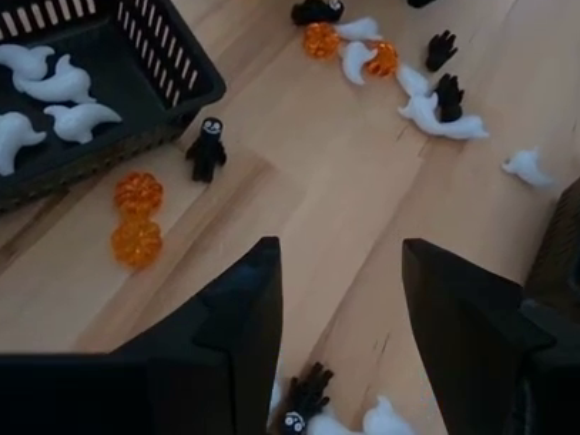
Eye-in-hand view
- What depth would a depth sensor at the camera report for the small black skeleton guy at pixel 207,149?
- That's 24.2 centimeters.
- Where does the small black skeleton guy at pixel 207,149 sit, left or right, with respect to the gripper?
- The answer is left.
